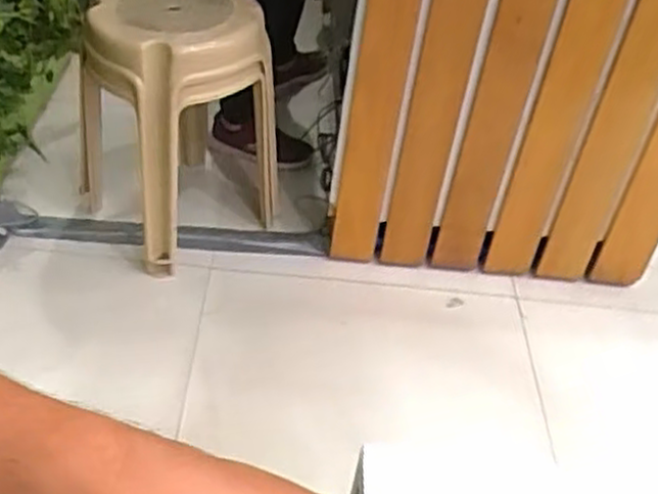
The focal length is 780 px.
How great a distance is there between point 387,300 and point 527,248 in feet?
0.954

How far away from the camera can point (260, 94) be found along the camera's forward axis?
1511 mm

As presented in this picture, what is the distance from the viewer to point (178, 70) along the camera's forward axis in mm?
1356

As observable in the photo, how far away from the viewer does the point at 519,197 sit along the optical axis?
1.581m

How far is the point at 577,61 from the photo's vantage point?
137.7 centimetres

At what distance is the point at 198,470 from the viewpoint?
278 mm

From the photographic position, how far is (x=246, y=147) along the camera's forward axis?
1931 mm

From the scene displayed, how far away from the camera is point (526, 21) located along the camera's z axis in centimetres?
129.2

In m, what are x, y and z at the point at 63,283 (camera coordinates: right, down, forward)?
(-0.580, 0.082, 1.637)

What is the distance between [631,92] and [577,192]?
0.714ft

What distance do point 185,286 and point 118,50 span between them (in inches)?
19.88

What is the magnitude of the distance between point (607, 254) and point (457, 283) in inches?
11.28

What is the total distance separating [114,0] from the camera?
1.491 meters

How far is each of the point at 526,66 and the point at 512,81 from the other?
0.122 ft

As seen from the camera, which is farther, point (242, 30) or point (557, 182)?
point (557, 182)

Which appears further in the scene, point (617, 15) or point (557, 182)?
point (557, 182)

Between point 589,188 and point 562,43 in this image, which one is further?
point 589,188

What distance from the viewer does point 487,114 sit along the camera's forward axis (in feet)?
4.783

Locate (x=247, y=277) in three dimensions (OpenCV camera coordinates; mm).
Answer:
(-176, 64, 1635)

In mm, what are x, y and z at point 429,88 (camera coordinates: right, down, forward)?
(166, -277, 1417)

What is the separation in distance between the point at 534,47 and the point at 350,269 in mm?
569
